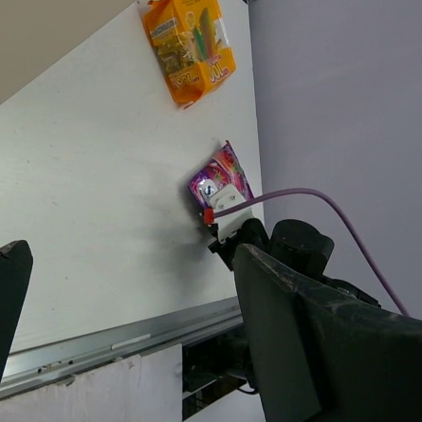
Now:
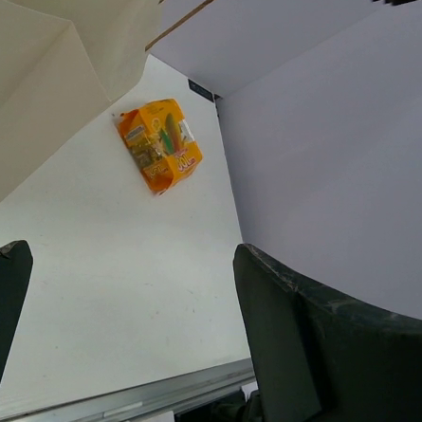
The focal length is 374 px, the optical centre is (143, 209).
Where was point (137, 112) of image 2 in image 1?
[170, 0]
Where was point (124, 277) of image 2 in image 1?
[141, 201]
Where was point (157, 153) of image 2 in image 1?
[189, 56]
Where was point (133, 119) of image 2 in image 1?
[163, 10]
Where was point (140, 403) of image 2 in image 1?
[148, 335]
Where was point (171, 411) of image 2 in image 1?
[179, 343]
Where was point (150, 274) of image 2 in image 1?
[167, 200]
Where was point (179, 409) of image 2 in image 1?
[188, 341]
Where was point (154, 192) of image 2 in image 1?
[177, 106]
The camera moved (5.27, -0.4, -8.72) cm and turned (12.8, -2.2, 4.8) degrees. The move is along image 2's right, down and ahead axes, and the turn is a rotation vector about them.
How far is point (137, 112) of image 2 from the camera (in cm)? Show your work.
Same point in image 1: (170, 0)
Lens distortion: small
With the camera's turn undone = (170, 0) rotated by (-12.8, 2.2, -4.8) degrees = (169, 97)
Parallax in x = 169 - 137 = 32 px
Pixels from centre = 169 - 143 = 26 px
Depth = (focal length · move right - pixels from centre · move ahead) / parallax = (374 · 5.27 - 26 · (-8.72)) / 32 = (1970.98 - (-226.72)) / 32 = 2197.7 / 32 = 68.7 cm
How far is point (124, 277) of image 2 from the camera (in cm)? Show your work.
Same point in image 1: (141, 201)
Lens distortion: small
With the camera's turn undone = (141, 201) rotated by (-12.8, 2.2, -4.8) degrees = (158, 285)
Parallax in x = 158 - 124 = 34 px
Pixels from centre = 158 - 143 = 15 px
Depth = (focal length · move right - pixels from centre · move ahead) / parallax = (374 · 5.27 - 15 · (-8.72)) / 34 = (1970.98 - (-130.8)) / 34 = 2101.78 / 34 = 61.8 cm
